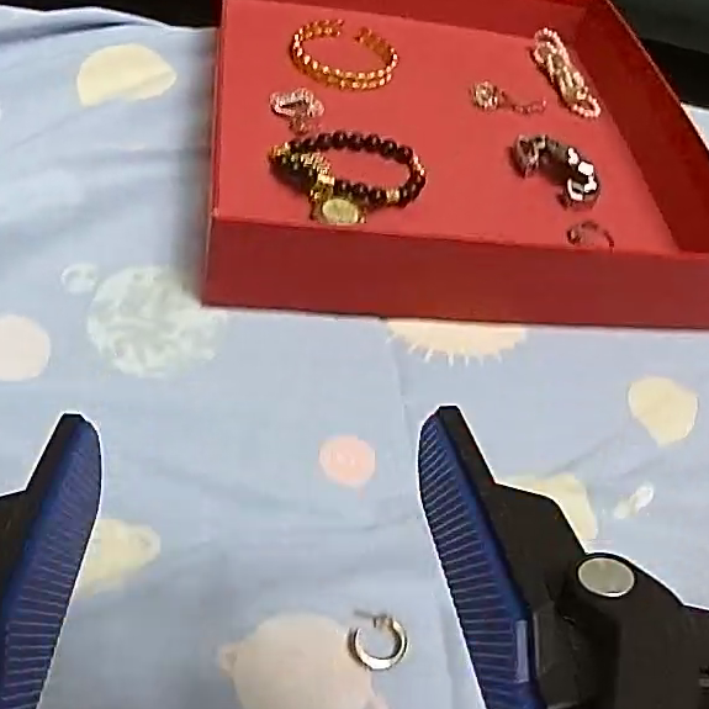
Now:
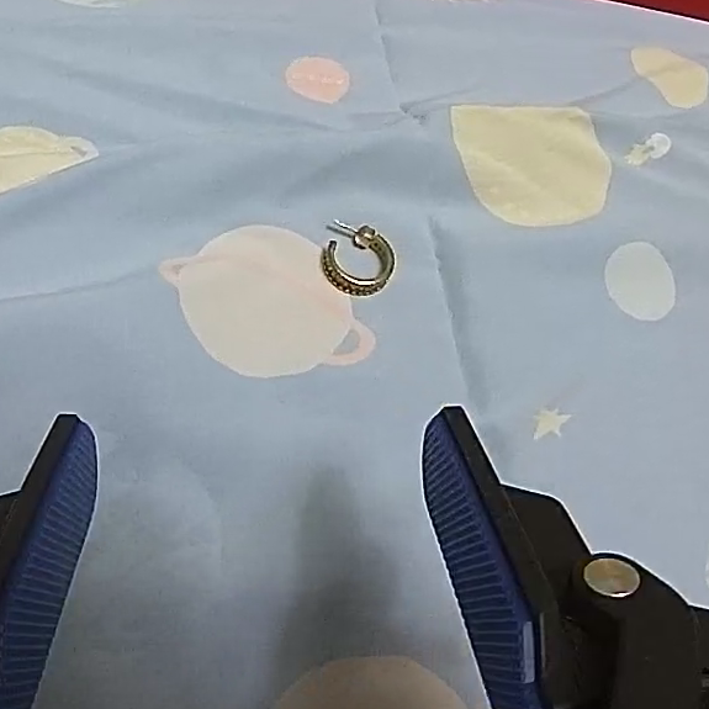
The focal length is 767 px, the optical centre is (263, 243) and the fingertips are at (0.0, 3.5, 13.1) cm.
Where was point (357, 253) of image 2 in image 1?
[376, 635]
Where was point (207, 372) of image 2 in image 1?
out of view
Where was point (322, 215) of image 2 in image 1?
[348, 602]
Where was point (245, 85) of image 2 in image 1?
[282, 471]
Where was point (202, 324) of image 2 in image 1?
[251, 701]
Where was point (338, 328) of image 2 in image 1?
[358, 700]
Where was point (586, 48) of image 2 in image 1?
[587, 394]
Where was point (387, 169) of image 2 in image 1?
[404, 557]
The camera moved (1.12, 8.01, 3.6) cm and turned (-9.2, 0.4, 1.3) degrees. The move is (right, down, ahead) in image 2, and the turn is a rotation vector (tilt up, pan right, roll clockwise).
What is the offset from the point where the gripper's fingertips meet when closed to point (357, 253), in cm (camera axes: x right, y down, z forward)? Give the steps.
In image 1: (376, 635)
Lens distortion: too large to triangulate
Depth by eye ≈ 18.6 cm
Right of the camera = (x - centre x) × depth / focal length = (357 - 263) × 18.6 / 767 = 2.3 cm
Down from the camera = (y - centre y) × depth / focal length = (253 - 243) × 18.6 / 767 = 0.2 cm
From the fingertips = (right, down, depth) - fingertips = (2.3, 0.2, 18.6) - (0.0, 3.5, 13.1) = (2.3, -3.3, 5.5) cm
Is that point where the fingertips would close? no
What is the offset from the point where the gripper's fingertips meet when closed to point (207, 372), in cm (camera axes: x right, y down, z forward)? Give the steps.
In image 1: out of view, so can't triangulate
Depth by eye ≈ 16.4 cm
Right of the camera = (x - centre x) × depth / focal length = (207 - 263) × 16.4 / 767 = -1.2 cm
Down from the camera = (y - centre y) × depth / focal length = (372 - 243) × 16.4 / 767 = 2.8 cm
From the fingertips = (right, down, depth) - fingertips = (-1.2, 2.8, 16.4) - (0.0, 3.5, 13.1) = (-1.2, -0.7, 3.3) cm
Is that point where the fingertips would close? no
